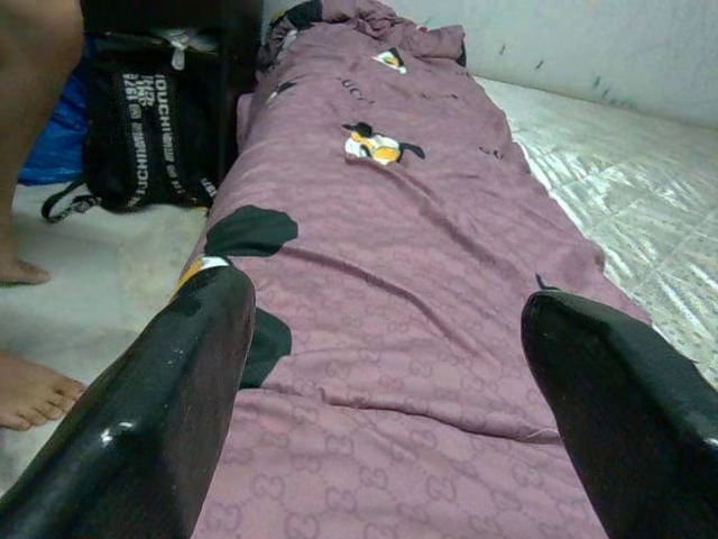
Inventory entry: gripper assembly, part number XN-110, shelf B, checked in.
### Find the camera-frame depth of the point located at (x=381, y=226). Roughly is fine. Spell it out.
Forty-seven centimetres.

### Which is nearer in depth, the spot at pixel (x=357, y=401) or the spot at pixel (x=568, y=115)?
The spot at pixel (x=357, y=401).

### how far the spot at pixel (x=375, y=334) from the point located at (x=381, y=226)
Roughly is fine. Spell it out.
Sixteen centimetres.

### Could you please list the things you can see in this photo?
There is a pinkish-purple patterned fabric, a black bag with white lettering, something blue behind the bag, a shiny light-coloured quilted-looking surface, a pale wall, someone's bare feet and two dark gripper fingers.

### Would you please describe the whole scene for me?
A long pinkish-purple fabric with a repeating pattern and cartoon-like prints stretches away from the camera between two dark gripper fingers. On the left are a person's bare feet and a black bag with white lettering on a pale floor. On the right is a shiny, light-coloured surface beside a pale wall with a few small marks.

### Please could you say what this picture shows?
It shows a gripper's view along a length of pinkish-purple printed fabric indoors, with a person's bare feet and a black bag off to the left.

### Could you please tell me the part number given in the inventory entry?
Part number XN-110.

